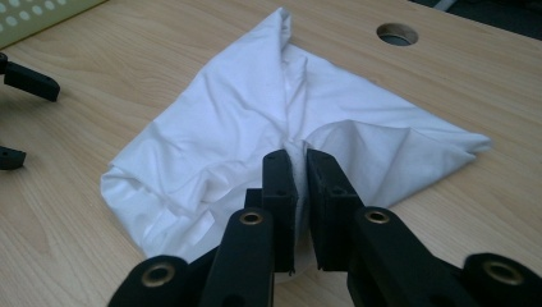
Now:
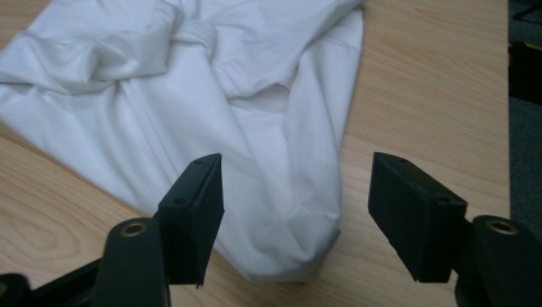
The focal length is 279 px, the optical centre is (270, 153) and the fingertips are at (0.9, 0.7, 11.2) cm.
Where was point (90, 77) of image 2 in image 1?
[198, 203]
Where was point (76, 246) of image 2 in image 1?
out of view
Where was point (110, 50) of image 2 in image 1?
[219, 180]
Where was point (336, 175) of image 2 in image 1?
out of view
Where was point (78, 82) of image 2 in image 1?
[187, 209]
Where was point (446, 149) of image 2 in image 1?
out of view
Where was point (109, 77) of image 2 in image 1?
[212, 199]
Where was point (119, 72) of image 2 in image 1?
[221, 195]
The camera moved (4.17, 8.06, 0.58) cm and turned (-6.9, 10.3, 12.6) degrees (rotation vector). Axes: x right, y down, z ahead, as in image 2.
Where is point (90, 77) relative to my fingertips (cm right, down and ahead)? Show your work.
Same point in image 1: (198, 203)
Lens distortion: small
Without the rotation = (198, 203) rotated by (6.9, -10.3, -12.6) degrees = (153, 192)
Shift in y = 192 - 77 = 115 px
Pixels from centre = 192 - 153 = 39 px
Depth = (focal length * move down - pixels from centre * move ahead) / shift = (279 * 8.06 - 39 * 0.58) / 115 = (2248.74 - 22.62) / 115 = 2226.12 / 115 = 19.4 cm
Right of the camera: about -12.7 cm
Down from the camera: about -5.3 cm
Offset = (right, down, depth) - fingertips = (-12.7, -5.3, 19.4) - (0.9, 0.7, 11.2) = (-13.6, -6.0, 8.2) cm
Between the fingers? no
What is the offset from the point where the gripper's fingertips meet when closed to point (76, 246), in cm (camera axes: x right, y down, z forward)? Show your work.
Same point in image 1: out of view, so can't triangulate
Depth by eye: about 14.9 cm
Right of the camera = (x - centre x) * depth / focal length = (76 - 270) * 14.9 / 279 = -10.4 cm
Down from the camera = (y - centre y) * depth / focal length = (246 - 153) * 14.9 / 279 = 5.0 cm
Offset = (right, down, depth) - fingertips = (-10.4, 5.0, 14.9) - (0.9, 0.7, 11.2) = (-11.3, 4.3, 3.7) cm
Between the fingers? no
